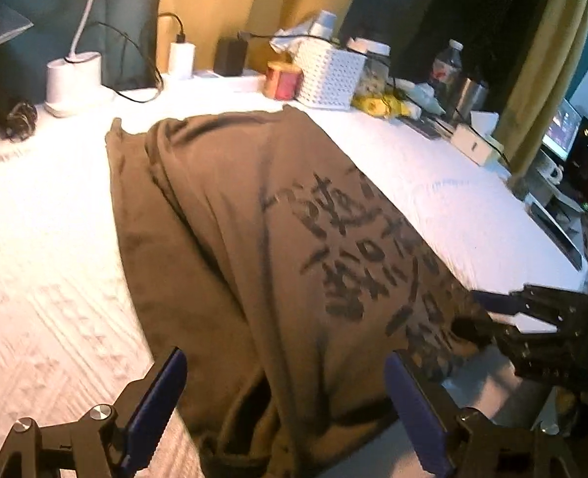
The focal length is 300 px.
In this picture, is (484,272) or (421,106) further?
(421,106)

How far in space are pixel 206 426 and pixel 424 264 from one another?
0.210 m

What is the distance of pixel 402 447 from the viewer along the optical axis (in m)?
0.141

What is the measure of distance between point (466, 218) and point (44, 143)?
540mm

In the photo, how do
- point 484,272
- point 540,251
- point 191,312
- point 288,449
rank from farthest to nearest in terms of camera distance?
point 540,251
point 484,272
point 191,312
point 288,449

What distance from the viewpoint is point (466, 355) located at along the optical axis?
179mm

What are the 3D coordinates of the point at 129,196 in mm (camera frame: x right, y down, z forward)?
(-133, -37, 218)

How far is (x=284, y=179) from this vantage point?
0.277 metres

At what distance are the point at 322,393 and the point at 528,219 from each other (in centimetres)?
53.9

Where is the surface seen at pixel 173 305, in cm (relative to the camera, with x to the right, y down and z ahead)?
(-7.0, 3.7, 16.1)

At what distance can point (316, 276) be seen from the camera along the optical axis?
188 mm

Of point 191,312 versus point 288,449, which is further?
point 191,312

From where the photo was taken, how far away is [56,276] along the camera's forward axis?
0.512ft

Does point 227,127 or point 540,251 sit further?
point 540,251

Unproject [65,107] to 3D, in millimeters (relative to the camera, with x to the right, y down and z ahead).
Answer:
(-318, -199, 305)

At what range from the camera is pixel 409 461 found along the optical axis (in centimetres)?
13.5

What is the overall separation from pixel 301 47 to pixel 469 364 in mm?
524

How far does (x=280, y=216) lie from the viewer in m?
0.230

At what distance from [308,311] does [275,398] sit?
5.6 cm

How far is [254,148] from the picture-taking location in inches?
11.78

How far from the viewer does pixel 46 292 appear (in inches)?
5.73

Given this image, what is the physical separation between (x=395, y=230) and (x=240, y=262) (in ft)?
0.488

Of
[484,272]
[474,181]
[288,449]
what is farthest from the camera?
[474,181]
